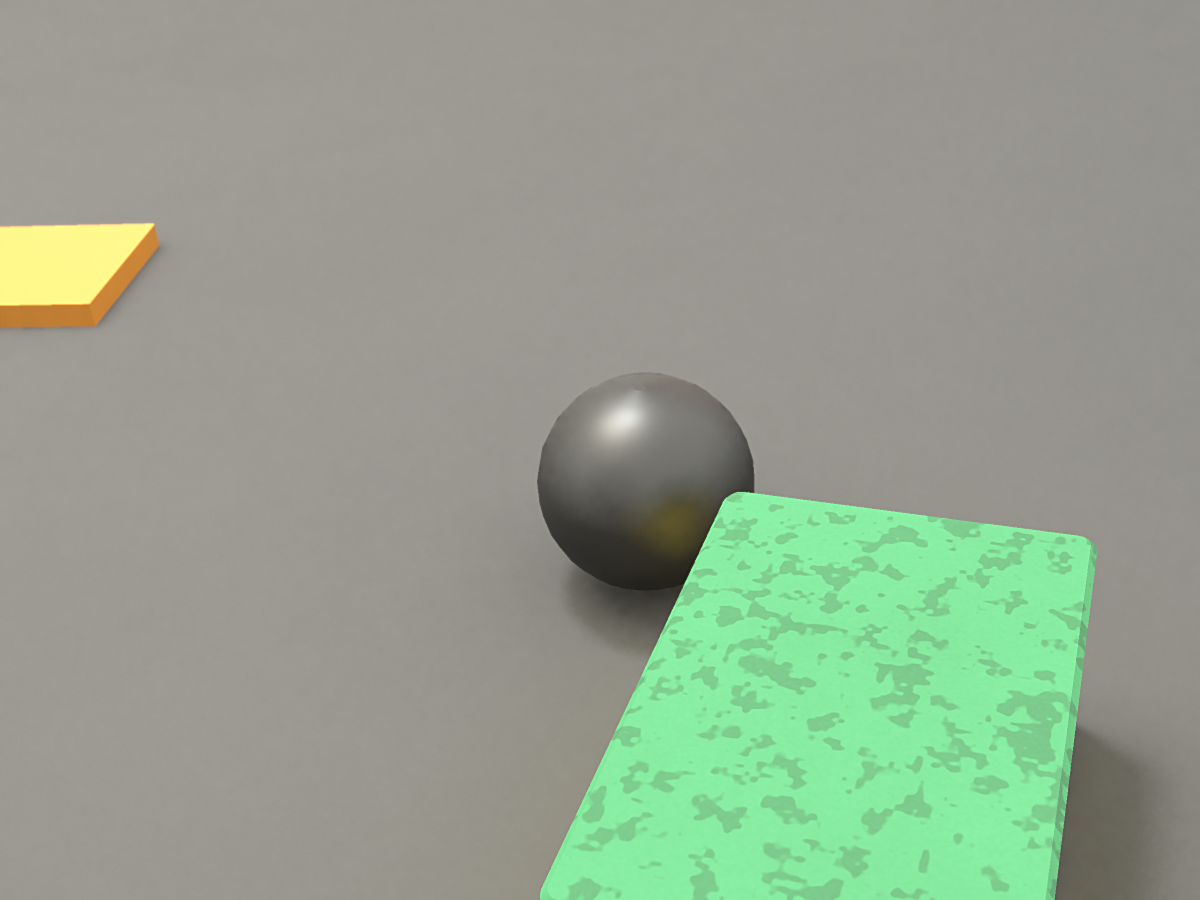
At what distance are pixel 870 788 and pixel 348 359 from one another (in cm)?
21.4

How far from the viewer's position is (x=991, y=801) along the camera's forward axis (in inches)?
7.42

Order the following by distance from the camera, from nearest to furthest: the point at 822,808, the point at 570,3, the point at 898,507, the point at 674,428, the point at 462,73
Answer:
the point at 822,808 → the point at 674,428 → the point at 898,507 → the point at 462,73 → the point at 570,3

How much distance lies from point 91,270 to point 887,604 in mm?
268

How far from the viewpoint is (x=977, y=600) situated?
0.725ft

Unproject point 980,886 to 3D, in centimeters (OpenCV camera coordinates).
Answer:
(4.4, 5.0, 17.8)

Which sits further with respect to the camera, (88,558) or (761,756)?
(88,558)

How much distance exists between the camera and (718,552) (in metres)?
0.23

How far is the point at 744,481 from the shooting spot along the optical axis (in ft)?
0.90

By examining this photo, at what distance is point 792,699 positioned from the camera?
0.21 metres

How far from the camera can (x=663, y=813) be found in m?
0.19

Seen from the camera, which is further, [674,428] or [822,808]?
[674,428]

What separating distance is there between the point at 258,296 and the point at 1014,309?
19.2 centimetres

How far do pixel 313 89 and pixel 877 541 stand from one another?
36.6 cm

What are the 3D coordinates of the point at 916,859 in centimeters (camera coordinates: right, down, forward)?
(3.7, 4.8, 18.2)

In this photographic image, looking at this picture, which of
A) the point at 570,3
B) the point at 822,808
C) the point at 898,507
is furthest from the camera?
the point at 570,3

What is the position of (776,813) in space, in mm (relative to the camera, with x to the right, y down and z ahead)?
(22, 45, 189)

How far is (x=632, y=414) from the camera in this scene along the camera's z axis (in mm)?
268

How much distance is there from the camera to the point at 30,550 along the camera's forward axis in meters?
0.31

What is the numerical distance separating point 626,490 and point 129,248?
215 mm

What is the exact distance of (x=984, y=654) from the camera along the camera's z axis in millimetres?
211

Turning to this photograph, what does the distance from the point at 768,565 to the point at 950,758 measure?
46mm

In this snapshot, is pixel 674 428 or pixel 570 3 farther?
pixel 570 3
